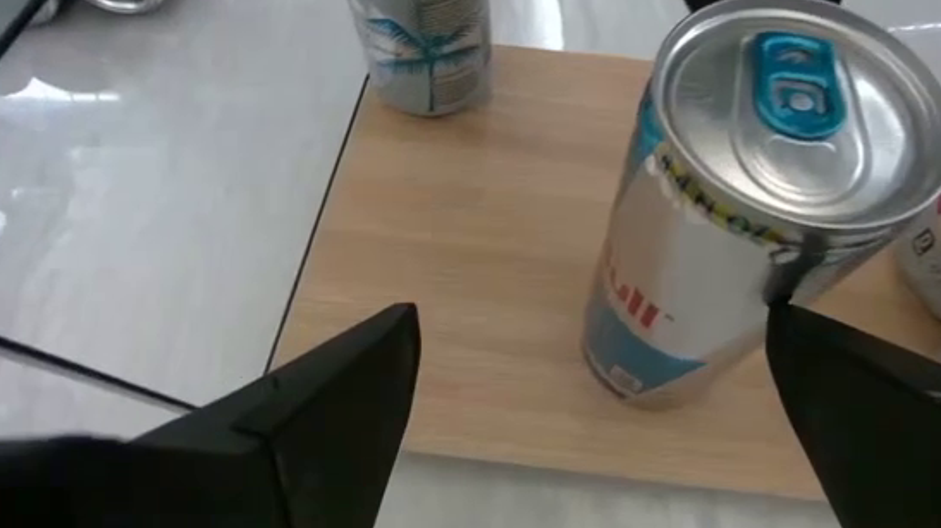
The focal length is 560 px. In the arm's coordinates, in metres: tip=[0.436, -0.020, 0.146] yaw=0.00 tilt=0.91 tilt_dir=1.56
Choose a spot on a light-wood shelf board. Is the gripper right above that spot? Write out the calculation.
Light-wood shelf board: pixel (460, 296)
Where the gripper would land: (568, 448)
Offset right in the picture ≈ -0.042 m
Offset up in the picture ≈ 0.057 m
Picture right, in the arm's axes = (cos(yaw), sin(yaw)) = (cos(0.00), sin(0.00)) = (1.000, 0.000)
Picture up, in the arm's axes = (-sin(yaw), cos(yaw)) = (0.000, 1.000)
Move = offset right × picture right + offset up × picture up = -0.042 × (1.000, 0.000) + 0.057 × (0.000, 1.000) = (-0.042, 0.057) m
New position = tip + move = (0.436, -0.020) + (-0.042, 0.057) = (0.394, 0.037) m
Distance to move = √((-0.042)² + 0.057²) = 0.071 m
Lined up (within 0.02 m)? 0.071 ≥ 0.02, so no
